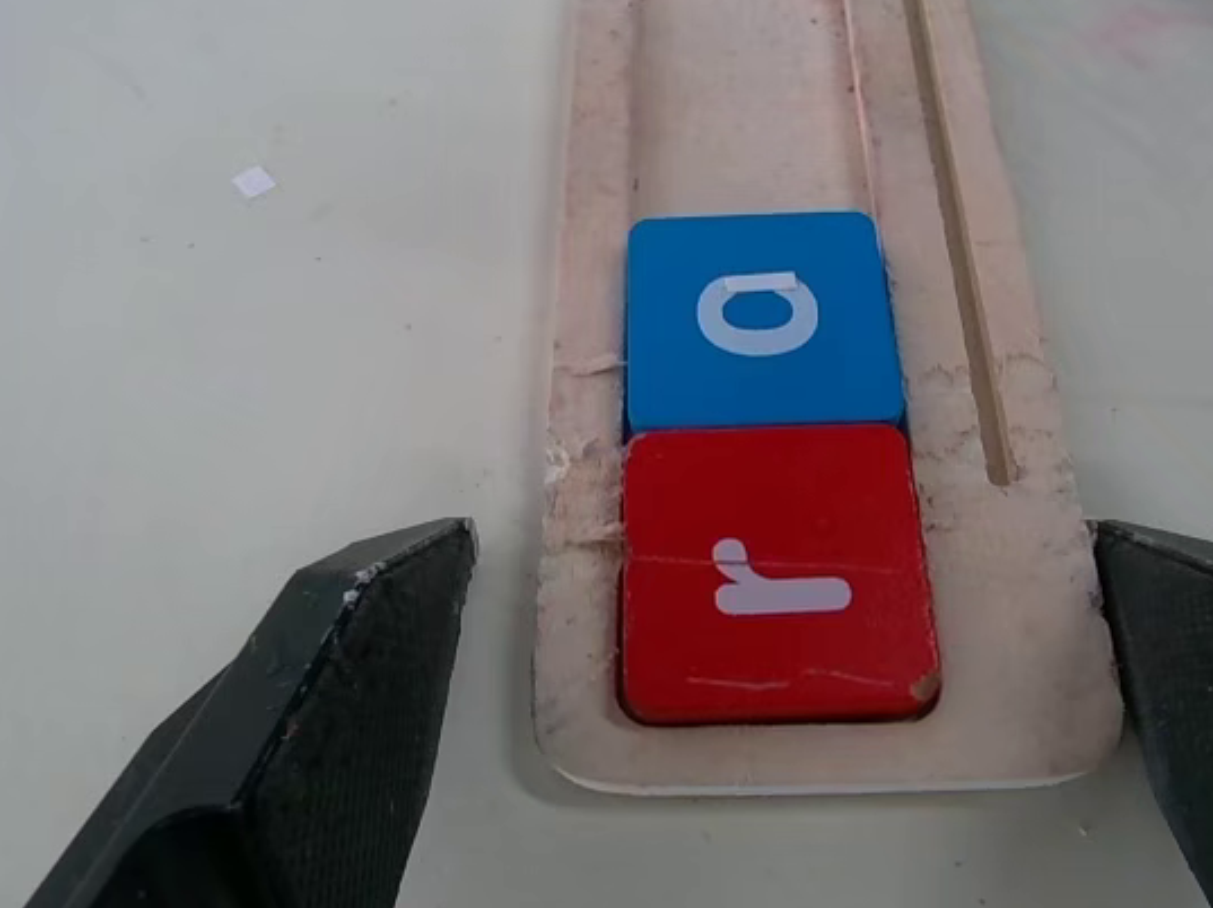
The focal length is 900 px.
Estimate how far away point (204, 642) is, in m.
0.10
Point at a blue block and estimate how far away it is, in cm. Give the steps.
Location: (757, 315)
Endpoints: (630, 325), (892, 315)
Size in pixels = √((892 − 630)² + (325 − 315)²) = 262 px
Physical size ≈ 3.1 cm
Depth = focal length × physical size ÷ size in pixels = 900 × 3.1 ÷ 262 = 10.6 cm
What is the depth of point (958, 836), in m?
0.09
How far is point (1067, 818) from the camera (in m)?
0.09
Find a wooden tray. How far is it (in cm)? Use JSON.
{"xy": [778, 75], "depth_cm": 13.5}
